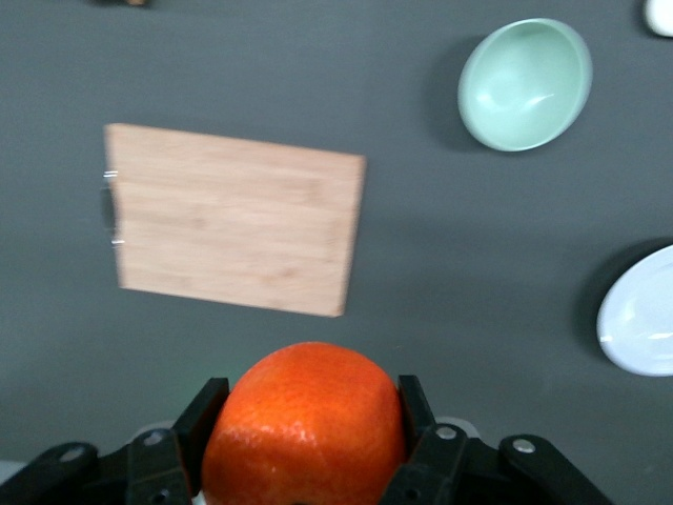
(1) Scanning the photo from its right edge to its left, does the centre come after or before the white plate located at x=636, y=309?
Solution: After.
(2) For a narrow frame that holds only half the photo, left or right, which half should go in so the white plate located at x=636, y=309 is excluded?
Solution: Left.
